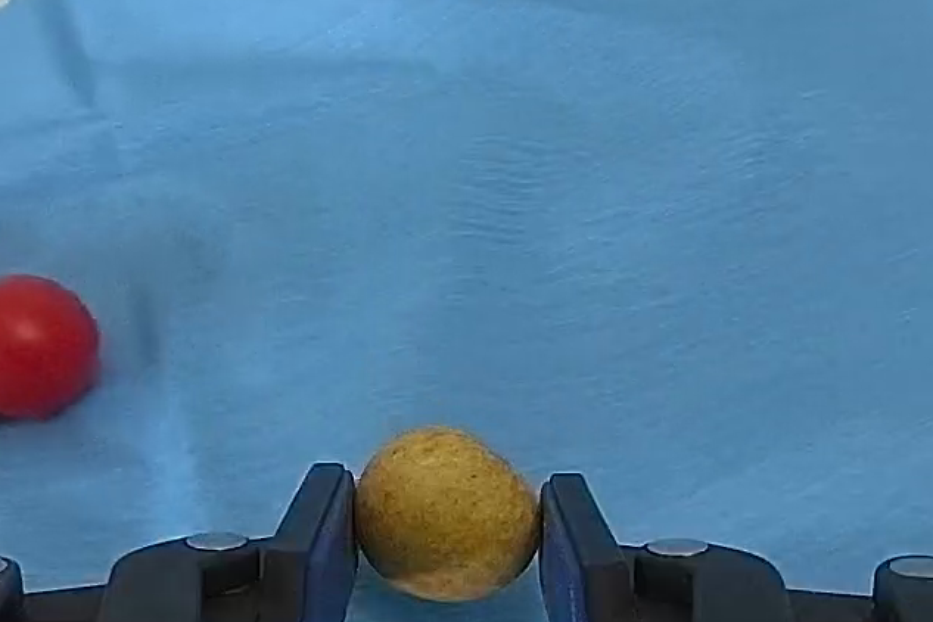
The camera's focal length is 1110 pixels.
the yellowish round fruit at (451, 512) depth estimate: 13.2 centimeters.
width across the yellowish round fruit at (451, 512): 2.4 centimeters.
